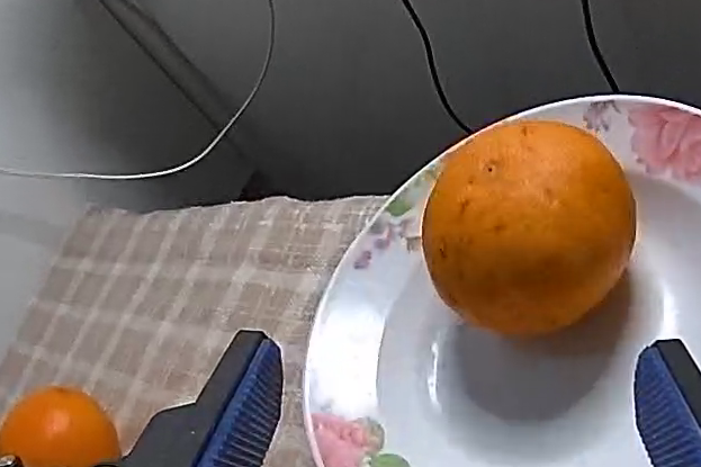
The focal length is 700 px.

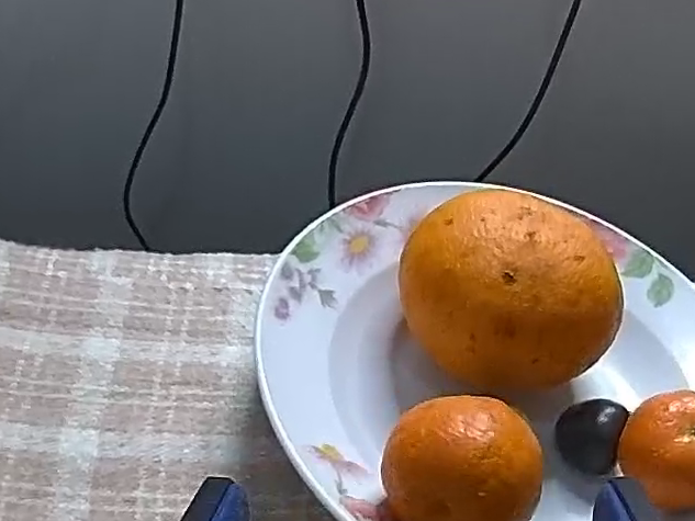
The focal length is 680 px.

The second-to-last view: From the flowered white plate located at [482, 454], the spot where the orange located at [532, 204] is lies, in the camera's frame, 0.5 inches to the right, 3.3 inches up and 0.6 inches back.
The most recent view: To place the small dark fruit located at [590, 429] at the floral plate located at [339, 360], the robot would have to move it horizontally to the left in the image.
